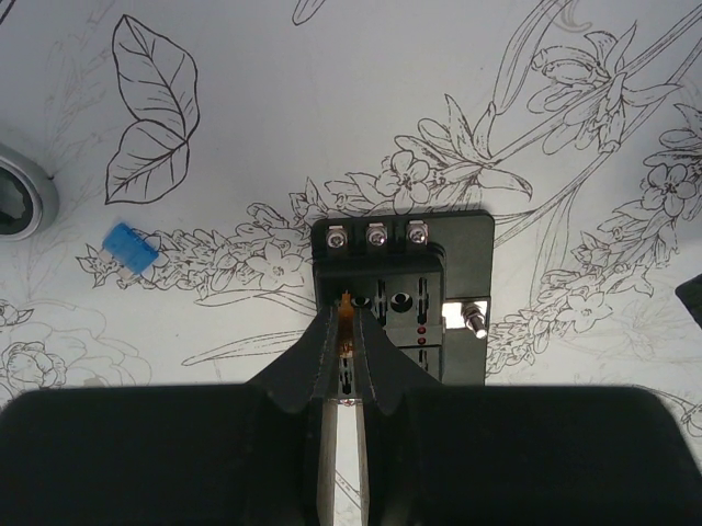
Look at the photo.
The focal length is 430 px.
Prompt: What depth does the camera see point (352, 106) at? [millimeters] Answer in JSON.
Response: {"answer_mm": 153}

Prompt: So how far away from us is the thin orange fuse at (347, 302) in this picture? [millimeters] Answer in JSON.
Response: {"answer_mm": 153}

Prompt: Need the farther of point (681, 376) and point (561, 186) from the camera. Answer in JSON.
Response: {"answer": "point (681, 376)"}

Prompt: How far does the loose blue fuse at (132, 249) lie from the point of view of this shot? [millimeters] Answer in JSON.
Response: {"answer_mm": 169}

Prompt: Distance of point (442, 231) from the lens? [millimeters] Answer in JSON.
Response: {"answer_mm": 165}

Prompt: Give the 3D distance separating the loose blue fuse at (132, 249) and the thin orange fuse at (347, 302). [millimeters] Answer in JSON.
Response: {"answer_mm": 89}

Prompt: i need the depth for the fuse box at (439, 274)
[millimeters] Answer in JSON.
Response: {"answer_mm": 157}

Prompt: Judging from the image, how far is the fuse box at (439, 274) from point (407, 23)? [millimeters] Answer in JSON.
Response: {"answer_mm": 87}

